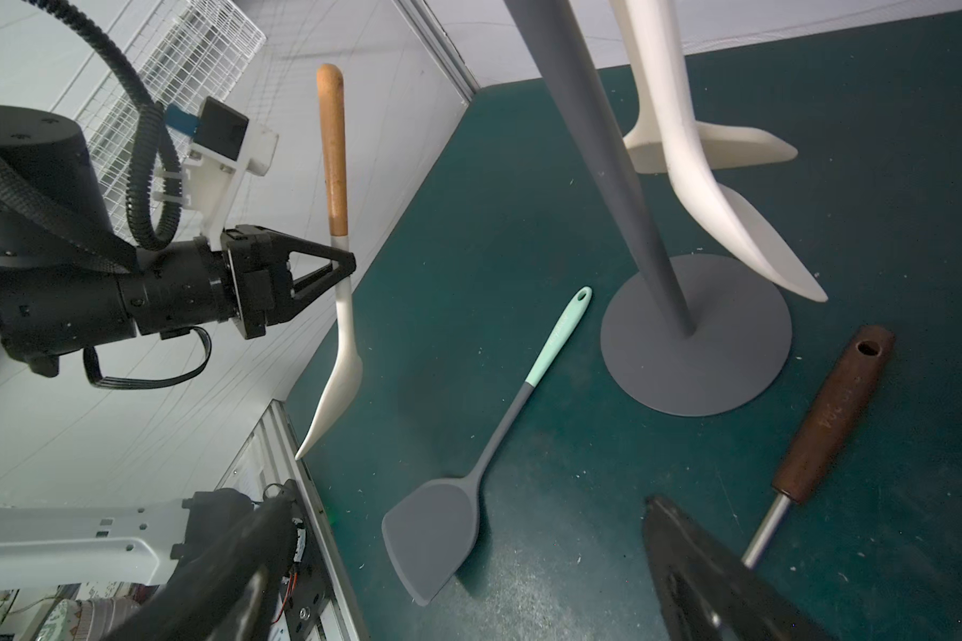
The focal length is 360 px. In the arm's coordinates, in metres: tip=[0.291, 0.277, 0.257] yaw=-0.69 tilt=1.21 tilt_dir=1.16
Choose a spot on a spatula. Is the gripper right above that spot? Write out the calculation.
Spatula: pixel (333, 155)
Where the gripper would land: (666, 576)
Gap right in the picture ≈ -0.105 m
Gap up in the picture ≈ 0.235 m
Picture right, in the arm's axes = (cos(yaw), sin(yaw)) = (cos(-0.69), sin(-0.69)) = (0.771, -0.637)
Picture up, in the arm's axes = (-sin(yaw), cos(yaw)) = (0.637, 0.771)
Move = gap right × picture right + gap up × picture up = -0.105 × (0.771, -0.637) + 0.235 × (0.637, 0.771) = (0.069, 0.248) m
New position = tip + move = (0.291, 0.277) + (0.069, 0.248) = (0.360, 0.525) m
Length of the move = √(0.069² + 0.248²) = 0.257 m
Lined up (within 0.02 m)? 0.257 ≥ 0.02, so no
